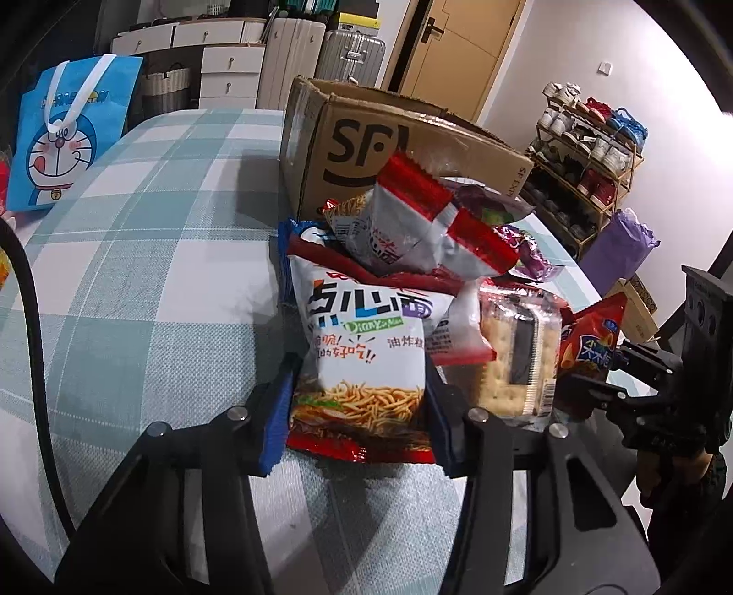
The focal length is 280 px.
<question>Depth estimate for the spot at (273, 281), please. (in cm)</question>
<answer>Approx. 19.5 centimetres</answer>
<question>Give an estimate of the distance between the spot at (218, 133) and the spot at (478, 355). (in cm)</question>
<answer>Approx. 45.7 centimetres</answer>
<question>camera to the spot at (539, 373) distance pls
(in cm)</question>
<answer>Approx. 15.3 centimetres</answer>
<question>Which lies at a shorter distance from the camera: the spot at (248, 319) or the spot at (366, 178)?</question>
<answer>The spot at (248, 319)</answer>
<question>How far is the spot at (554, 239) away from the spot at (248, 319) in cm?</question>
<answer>Approx. 51.2 centimetres</answer>
